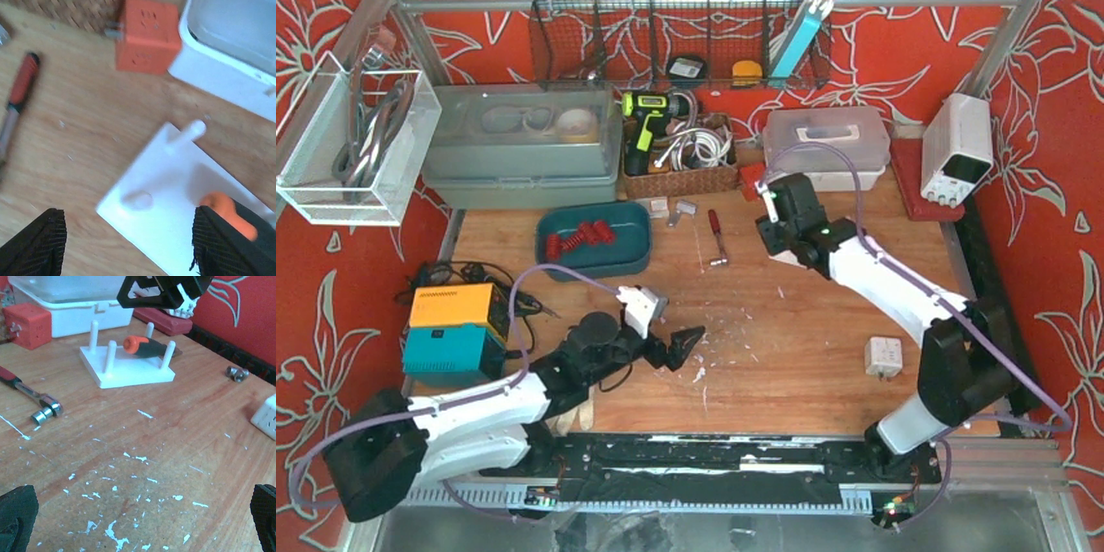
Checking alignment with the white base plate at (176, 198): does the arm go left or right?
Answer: right
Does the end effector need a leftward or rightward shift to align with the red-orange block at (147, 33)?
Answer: right
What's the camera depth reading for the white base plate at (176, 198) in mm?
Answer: roughly 256 millimetres
